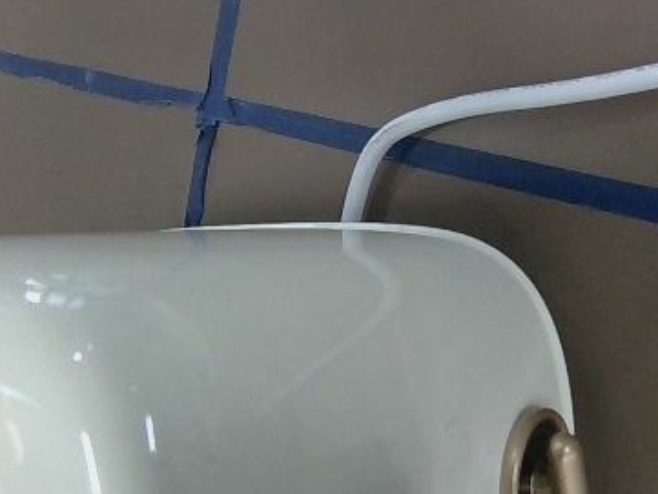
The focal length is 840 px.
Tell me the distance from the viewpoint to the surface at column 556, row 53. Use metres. roughly 0.255 metres
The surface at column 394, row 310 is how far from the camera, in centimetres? roughly 19.2 centimetres
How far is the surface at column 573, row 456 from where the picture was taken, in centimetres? roughly 20.8 centimetres
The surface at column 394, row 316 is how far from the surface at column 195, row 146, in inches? roughly 7.3 inches
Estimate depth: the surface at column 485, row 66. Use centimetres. roughly 27.0 centimetres
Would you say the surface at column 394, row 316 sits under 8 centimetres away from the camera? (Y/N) N
